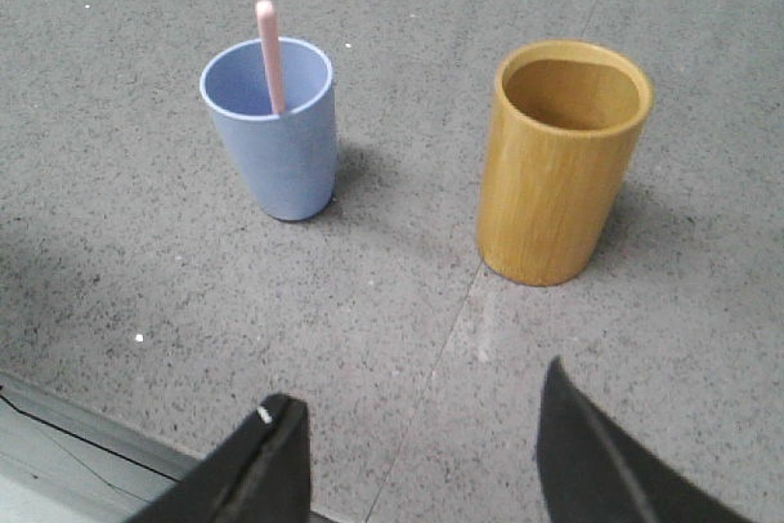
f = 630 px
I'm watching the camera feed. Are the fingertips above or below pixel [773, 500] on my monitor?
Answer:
Above
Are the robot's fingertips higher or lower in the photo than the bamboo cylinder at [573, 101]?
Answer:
Lower
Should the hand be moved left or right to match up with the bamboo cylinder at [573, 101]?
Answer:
Right
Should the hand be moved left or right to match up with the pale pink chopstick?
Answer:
Left
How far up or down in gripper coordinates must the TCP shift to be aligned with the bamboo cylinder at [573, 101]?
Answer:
Up 2.7 cm
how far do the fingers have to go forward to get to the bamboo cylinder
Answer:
~29.0 cm
